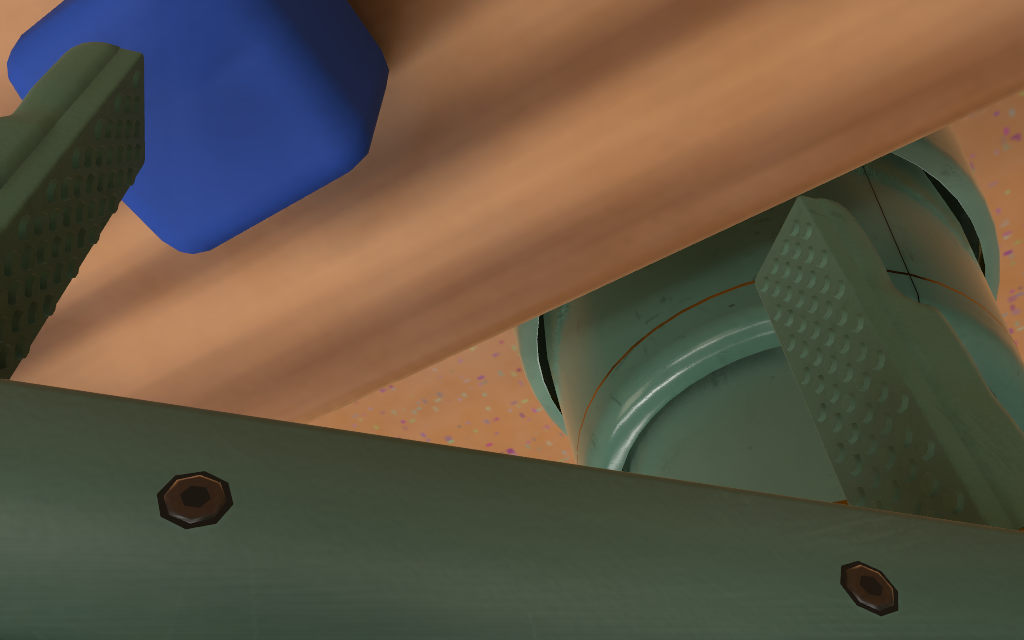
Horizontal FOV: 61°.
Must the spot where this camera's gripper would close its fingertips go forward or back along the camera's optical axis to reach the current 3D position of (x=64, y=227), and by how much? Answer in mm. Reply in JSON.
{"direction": "back", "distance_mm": 37}

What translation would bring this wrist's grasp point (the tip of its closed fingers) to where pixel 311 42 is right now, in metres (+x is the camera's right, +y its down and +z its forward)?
(-0.031, -0.026, 0.008)

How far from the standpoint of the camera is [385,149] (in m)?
0.215

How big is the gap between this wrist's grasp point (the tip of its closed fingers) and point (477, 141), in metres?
0.067

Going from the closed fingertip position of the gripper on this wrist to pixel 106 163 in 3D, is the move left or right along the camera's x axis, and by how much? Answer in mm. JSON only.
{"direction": "left", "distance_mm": 53}

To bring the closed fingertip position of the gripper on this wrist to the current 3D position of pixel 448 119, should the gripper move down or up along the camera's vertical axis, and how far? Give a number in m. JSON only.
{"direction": "up", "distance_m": 0.024}

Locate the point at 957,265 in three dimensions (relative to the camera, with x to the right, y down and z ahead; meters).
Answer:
(0.229, -0.028, 0.446)

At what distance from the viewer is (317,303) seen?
245 millimetres

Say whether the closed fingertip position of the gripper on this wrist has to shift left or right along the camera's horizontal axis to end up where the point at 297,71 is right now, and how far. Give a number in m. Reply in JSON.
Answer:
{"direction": "left", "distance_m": 0.033}

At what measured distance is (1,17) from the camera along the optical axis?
0.640 ft

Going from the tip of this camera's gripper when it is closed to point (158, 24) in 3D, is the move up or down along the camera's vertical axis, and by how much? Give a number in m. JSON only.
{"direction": "up", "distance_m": 0.026}

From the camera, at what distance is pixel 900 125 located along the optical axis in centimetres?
21.2

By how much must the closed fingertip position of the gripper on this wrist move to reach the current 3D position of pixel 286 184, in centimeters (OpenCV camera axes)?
(-3.8, -0.2, 1.7)

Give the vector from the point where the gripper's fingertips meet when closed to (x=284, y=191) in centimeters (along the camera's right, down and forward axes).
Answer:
(-3.9, 0.0, 1.8)

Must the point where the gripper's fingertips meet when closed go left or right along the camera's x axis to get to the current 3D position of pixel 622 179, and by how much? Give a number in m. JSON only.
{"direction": "right", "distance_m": 0.034}

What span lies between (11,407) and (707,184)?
0.187m

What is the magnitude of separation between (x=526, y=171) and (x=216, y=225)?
0.080m

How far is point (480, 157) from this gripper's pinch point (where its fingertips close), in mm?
68

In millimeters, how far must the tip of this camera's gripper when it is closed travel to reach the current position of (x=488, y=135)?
66

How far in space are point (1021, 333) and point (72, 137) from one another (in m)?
1.395
